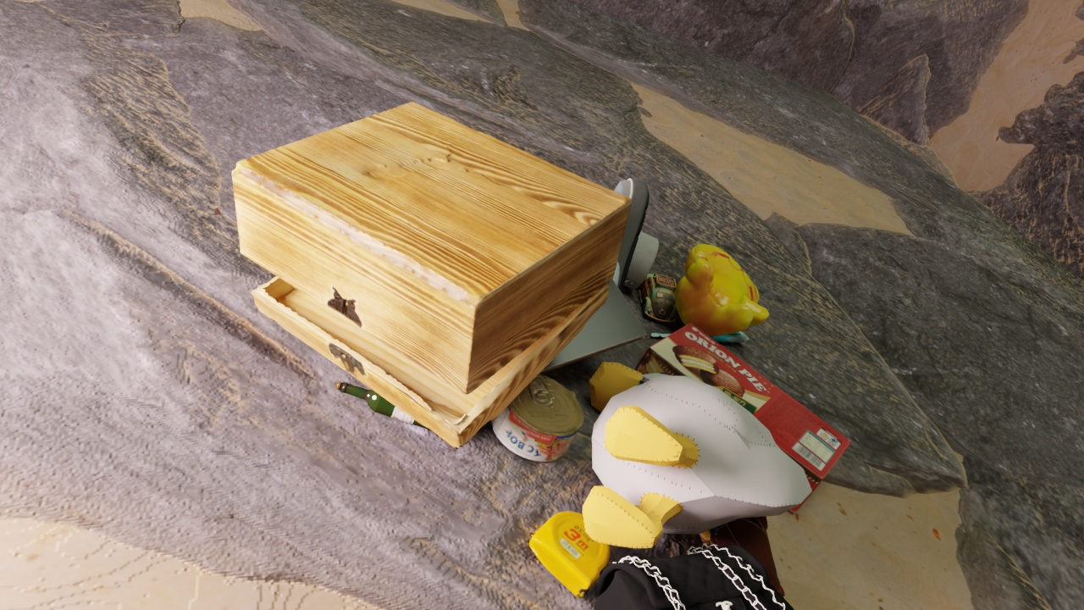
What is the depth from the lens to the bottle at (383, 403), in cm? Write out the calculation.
Opposite edges: (342, 381), (417, 426)
Physical size parallel to the image plane ≈ 8.0 cm
Size in pixels = √((417 − 342)² + (426 − 381)²) = 87 px
Focal length ≈ 780 px
Distance from the camera = focal length × physical size ÷ size in pixels = 780 × 8.0 ÷ 87 = 71.7 cm
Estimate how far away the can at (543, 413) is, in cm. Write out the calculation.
Opposite edges: (573, 392), (513, 453)
Physical size parallel to the image plane ≈ 8.5 cm
Size in pixels = √((573 − 513)² + (453 − 392)²) = 86 px
Distance from the camera = focal length × physical size ÷ size in pixels = 780 × 8.5 ÷ 86 = 77.1 cm
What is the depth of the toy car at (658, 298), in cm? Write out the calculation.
Opposite edges: (657, 273), (657, 322)
Physical size parallel to the image plane ≈ 6.9 cm
Size in pixels = 322 − 273 = 49 px
Distance from the camera = focal length × physical size ÷ size in pixels = 780 × 6.9 ÷ 49 = 109.8 cm
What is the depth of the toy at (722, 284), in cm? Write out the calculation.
Opposite edges: (676, 310), (768, 310)
Physical size parallel to the image plane ≈ 13.0 cm
Size in pixels = 768 − 676 = 92 px
Distance from the camera = focal length × physical size ÷ size in pixels = 780 × 13.0 ÷ 92 = 110.2 cm
